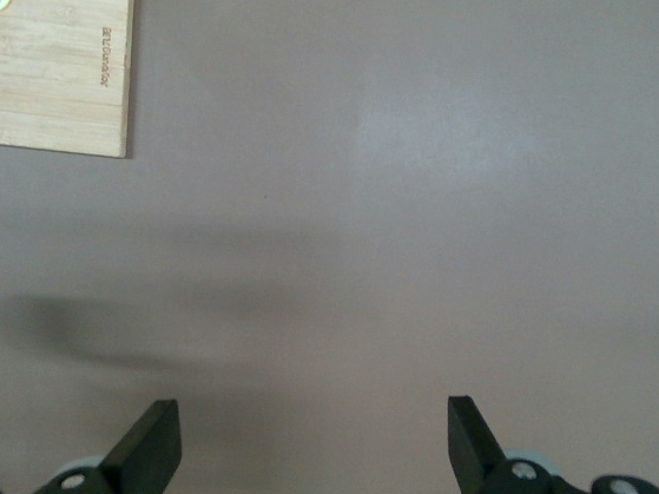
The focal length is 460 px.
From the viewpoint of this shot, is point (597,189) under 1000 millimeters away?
Yes.
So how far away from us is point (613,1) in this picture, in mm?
551 millimeters.
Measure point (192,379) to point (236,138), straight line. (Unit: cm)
33.5 centimeters.
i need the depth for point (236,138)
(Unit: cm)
59.2 centimeters.
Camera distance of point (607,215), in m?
0.592 meters.
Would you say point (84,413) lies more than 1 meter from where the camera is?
No.
